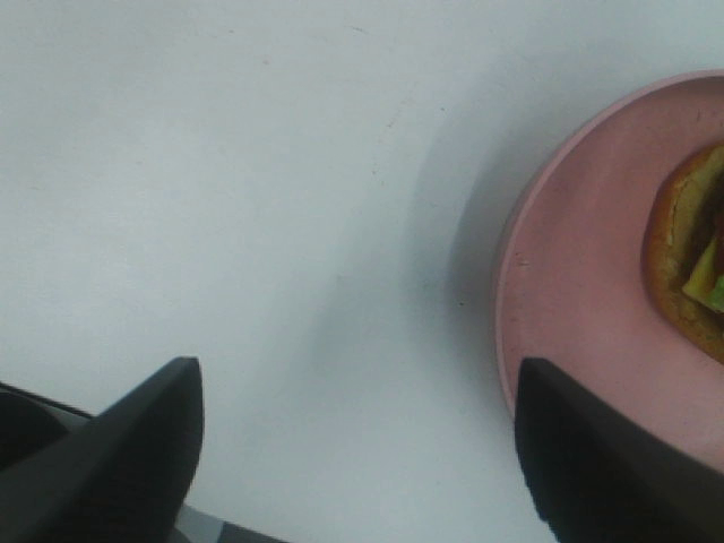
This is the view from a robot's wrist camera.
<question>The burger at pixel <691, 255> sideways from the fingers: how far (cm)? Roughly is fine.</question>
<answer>About 13 cm to the right.</answer>
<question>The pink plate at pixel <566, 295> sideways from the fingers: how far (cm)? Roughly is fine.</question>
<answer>About 9 cm to the right.</answer>
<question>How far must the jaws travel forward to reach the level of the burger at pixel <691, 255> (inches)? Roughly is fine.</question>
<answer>The burger at pixel <691, 255> is 4 in ahead.</answer>
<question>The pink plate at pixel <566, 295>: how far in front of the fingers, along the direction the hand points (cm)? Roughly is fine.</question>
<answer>Approximately 13 cm.</answer>
